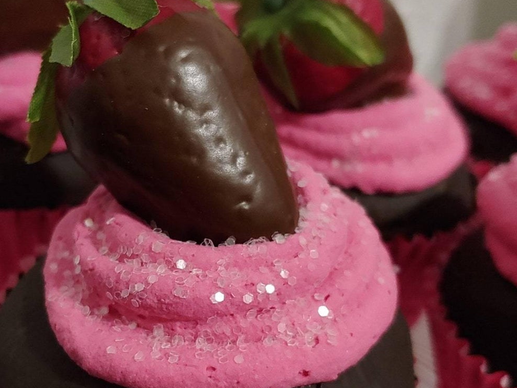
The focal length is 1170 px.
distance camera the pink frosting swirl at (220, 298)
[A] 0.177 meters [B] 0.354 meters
A
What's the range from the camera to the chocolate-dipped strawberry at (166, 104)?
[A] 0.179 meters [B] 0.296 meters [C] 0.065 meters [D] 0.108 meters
A
